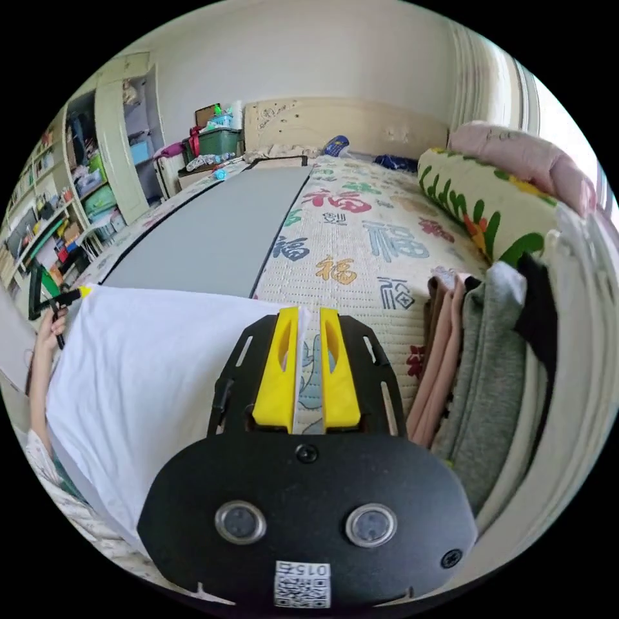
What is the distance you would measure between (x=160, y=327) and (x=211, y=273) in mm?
127

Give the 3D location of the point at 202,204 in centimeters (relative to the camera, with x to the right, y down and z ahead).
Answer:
(-41.3, -42.2, 55.3)

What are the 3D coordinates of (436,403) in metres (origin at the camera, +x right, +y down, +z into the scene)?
(0.133, 0.093, 0.148)

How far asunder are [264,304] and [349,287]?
0.450 feet

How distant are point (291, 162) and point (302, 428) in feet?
5.051

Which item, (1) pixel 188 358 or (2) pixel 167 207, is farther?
(2) pixel 167 207

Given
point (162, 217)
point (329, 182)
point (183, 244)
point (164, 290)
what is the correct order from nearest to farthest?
point (164, 290), point (183, 244), point (162, 217), point (329, 182)

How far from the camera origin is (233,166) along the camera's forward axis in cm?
117.1

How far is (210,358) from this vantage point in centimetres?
20.4

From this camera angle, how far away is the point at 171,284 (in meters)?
0.274

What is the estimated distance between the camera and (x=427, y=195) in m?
0.689

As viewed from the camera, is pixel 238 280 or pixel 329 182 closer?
pixel 238 280

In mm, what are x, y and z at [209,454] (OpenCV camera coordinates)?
(-31, 44, 42)

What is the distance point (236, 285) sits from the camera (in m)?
0.276

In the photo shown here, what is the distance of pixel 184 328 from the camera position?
225mm

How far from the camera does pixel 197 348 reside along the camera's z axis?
20.9 centimetres

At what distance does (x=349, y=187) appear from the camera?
0.643m

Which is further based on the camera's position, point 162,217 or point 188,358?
point 162,217

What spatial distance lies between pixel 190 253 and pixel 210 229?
109mm

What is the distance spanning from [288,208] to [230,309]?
1.223 ft

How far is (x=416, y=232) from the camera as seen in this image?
42.8 centimetres

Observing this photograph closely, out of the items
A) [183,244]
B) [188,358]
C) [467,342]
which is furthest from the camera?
[183,244]

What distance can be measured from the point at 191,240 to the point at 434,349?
0.526m
